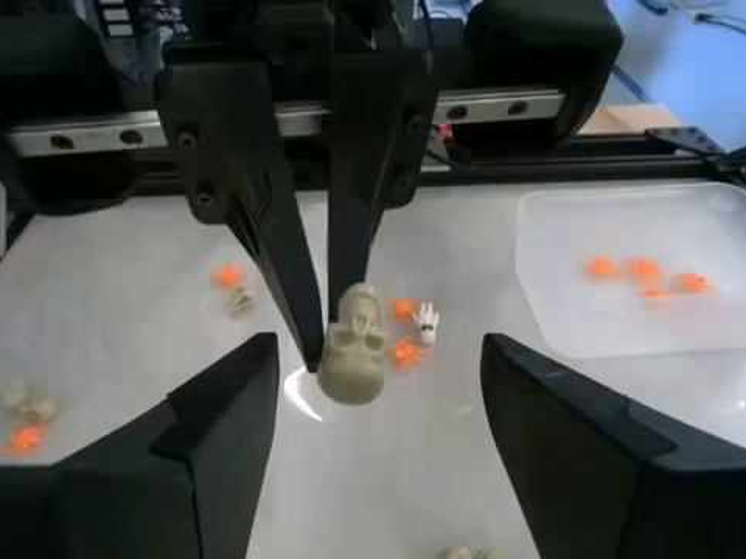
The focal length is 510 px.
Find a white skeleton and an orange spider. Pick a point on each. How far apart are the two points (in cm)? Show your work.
White skeleton: at (355, 350), depth ≈ 10.5 cm
Orange spider: at (406, 351), depth ≈ 37.4 cm
Gap in the image plane ≈ 6.0 cm
Depth gap = 37.4 − 10.5 = 26.9 cm
Distance = √(gap in the image plane² + depth gap²) = √(6.0² + 26.9²) = 27.6 cm
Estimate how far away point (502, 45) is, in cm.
15.1
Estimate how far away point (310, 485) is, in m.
0.304
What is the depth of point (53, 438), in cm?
33.2
